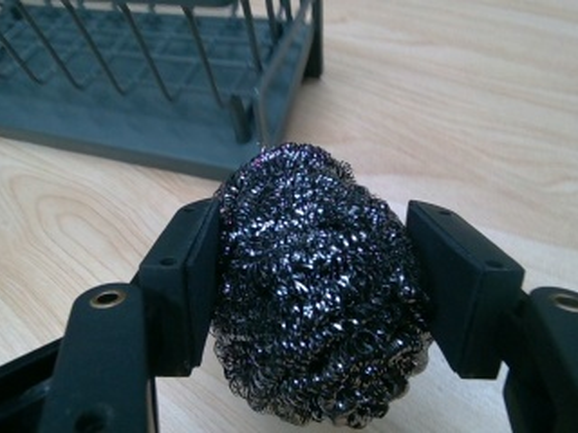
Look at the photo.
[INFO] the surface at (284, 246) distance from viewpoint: 8.5 cm
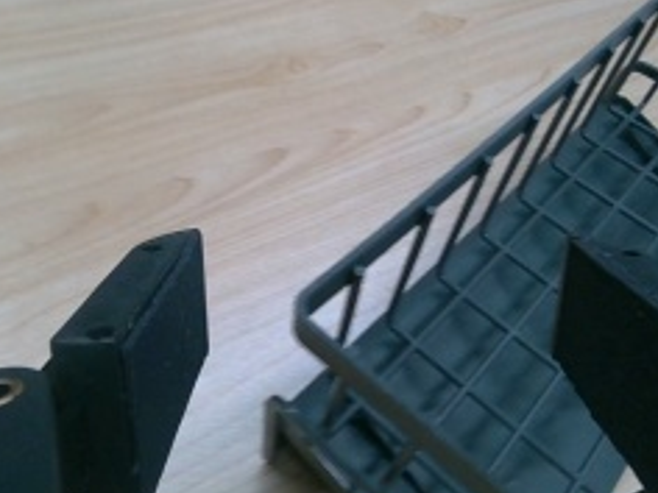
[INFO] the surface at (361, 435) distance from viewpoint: 18.5 cm
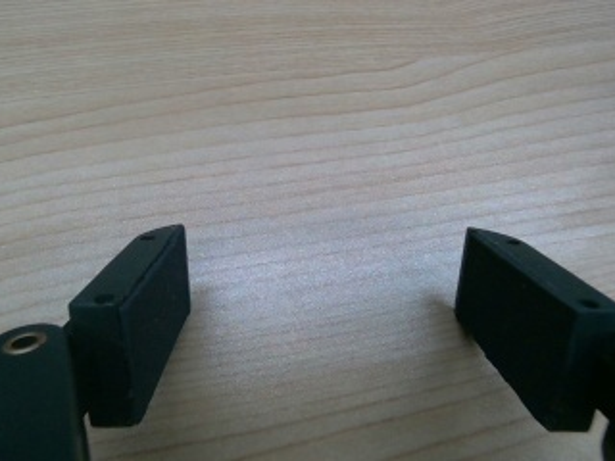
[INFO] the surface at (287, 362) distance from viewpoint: 10.4 cm
